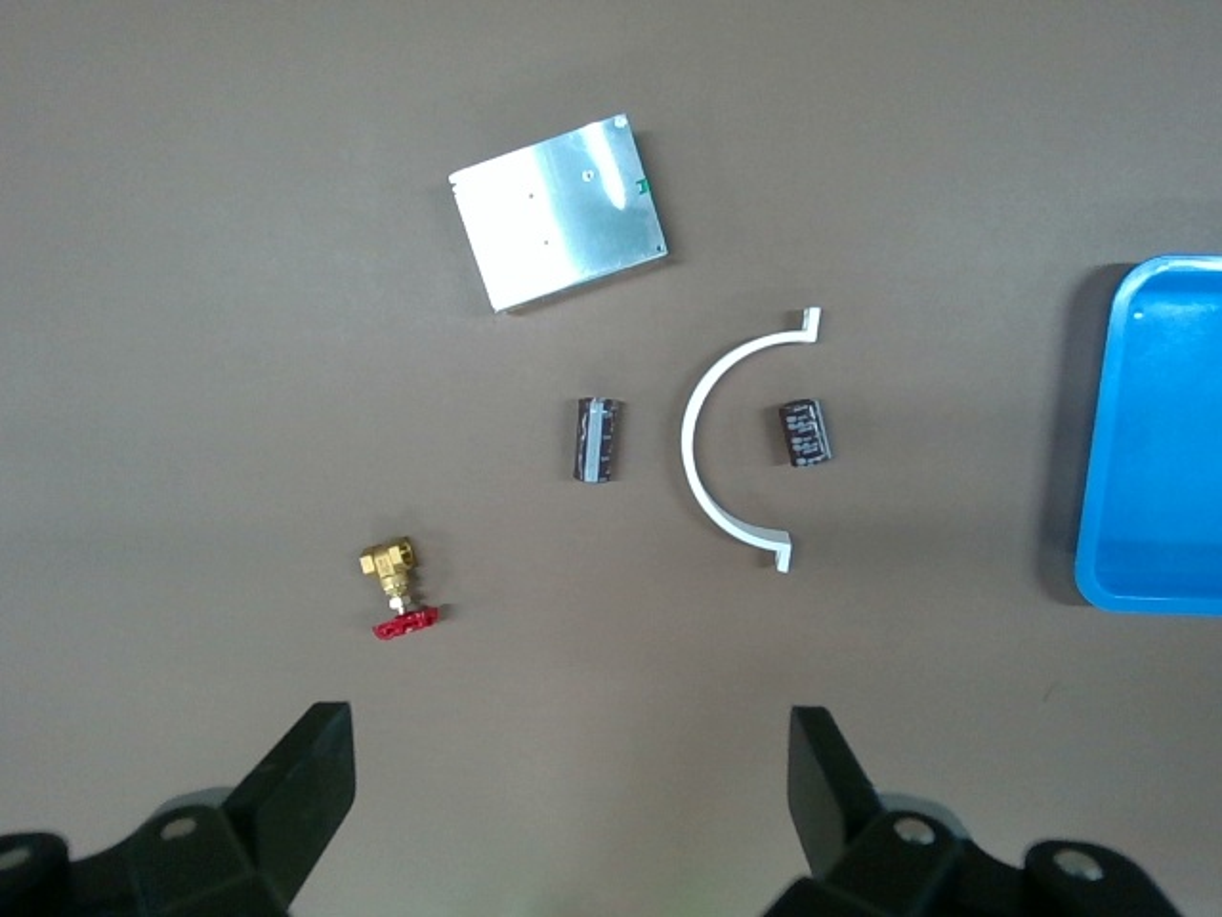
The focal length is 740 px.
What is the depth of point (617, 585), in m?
0.601
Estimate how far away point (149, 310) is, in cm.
57.4
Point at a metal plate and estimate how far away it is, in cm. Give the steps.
Location: (558, 211)
Endpoints: (472, 242), (647, 183)
Size in the image = √((647 - 472)² + (242 - 183)²) = 185 px
True size ≈ 12.9 cm
Depth = focal length · true size / size in the image = 740 · 12.9 / 185 = 51.6 cm
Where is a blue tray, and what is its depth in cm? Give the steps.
Location: (1152, 511)
Endpoints: (1148, 262), (1148, 612)
Size in the image = 612 - 262 = 350 px
True size ≈ 25.8 cm
Depth = focal length · true size / size in the image = 740 · 25.8 / 350 = 54.5 cm
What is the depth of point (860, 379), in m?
0.565
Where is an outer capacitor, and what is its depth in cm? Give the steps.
Location: (596, 411)
Endpoints: (592, 483), (600, 397)
Size in the image = √((600 - 592)² + (483 - 397)²) = 86 px
True size ≈ 6.4 cm
Depth = focal length · true size / size in the image = 740 · 6.4 / 86 = 55.1 cm
